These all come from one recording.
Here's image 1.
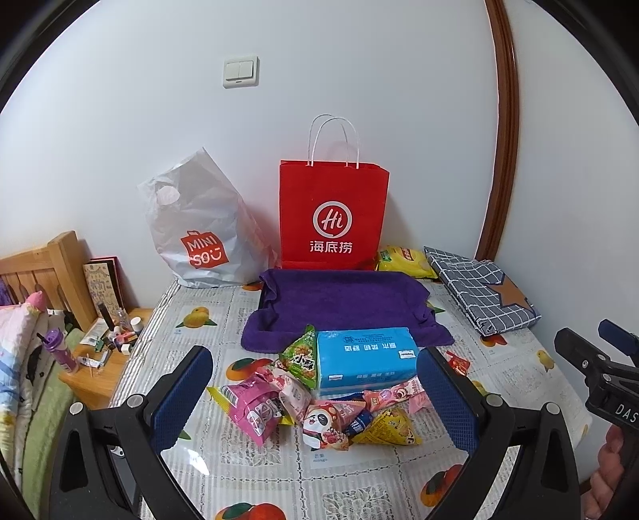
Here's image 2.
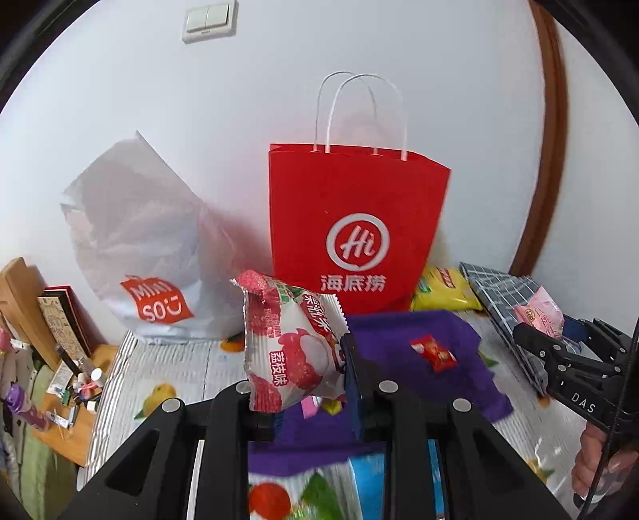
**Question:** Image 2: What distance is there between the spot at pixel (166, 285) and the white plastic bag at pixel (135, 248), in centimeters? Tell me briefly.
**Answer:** Around 7.0 centimetres, point to point.

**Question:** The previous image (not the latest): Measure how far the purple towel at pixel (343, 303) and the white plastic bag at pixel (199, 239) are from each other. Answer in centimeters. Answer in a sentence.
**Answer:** It's about 33.3 centimetres.

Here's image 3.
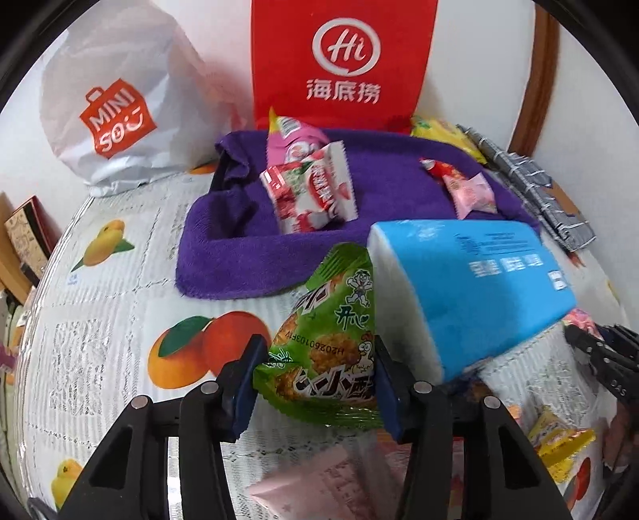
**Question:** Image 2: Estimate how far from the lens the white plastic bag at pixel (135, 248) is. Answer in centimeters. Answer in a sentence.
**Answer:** I'd estimate 20.8 centimetres.

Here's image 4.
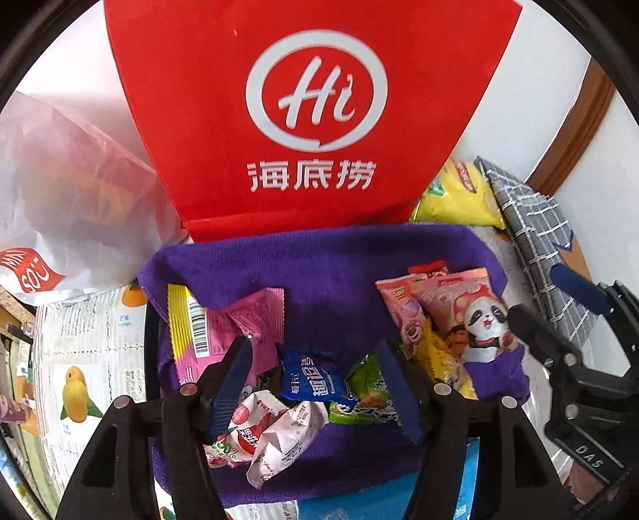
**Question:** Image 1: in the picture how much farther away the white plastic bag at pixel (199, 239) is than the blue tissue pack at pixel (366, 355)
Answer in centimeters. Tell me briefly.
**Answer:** 14.6 centimetres.

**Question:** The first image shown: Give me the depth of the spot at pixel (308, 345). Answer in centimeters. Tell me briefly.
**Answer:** Maybe 34.2 centimetres.

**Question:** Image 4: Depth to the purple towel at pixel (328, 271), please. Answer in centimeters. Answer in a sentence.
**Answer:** That's 22.8 centimetres.

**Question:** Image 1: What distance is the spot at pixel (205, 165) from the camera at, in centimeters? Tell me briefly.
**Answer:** 38.7 centimetres.

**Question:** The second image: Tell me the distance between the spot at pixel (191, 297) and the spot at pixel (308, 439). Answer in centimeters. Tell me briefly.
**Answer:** About 22.3 centimetres, straight-line.

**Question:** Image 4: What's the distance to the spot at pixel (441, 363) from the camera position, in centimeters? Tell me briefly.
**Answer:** 14.2 centimetres from the camera.

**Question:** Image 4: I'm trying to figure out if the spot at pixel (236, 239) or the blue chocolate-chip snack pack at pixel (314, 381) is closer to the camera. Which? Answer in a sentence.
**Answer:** It looks like the blue chocolate-chip snack pack at pixel (314, 381) is nearer.

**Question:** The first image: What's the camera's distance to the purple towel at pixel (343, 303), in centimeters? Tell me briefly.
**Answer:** 51.6 centimetres, roughly.

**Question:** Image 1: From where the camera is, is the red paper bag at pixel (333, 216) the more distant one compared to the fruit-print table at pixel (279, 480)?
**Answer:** Yes.

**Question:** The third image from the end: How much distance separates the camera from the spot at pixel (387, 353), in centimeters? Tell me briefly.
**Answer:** About 35.1 centimetres.

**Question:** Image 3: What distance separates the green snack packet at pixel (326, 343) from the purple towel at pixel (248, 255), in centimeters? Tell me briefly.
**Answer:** About 7.2 centimetres apart.

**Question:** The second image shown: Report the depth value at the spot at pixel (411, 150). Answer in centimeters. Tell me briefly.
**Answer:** About 37.4 centimetres.

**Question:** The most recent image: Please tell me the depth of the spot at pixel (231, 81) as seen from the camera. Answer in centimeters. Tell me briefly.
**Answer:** Roughly 9.4 centimetres.

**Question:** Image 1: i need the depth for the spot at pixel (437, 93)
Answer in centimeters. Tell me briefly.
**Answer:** 47.5 centimetres.

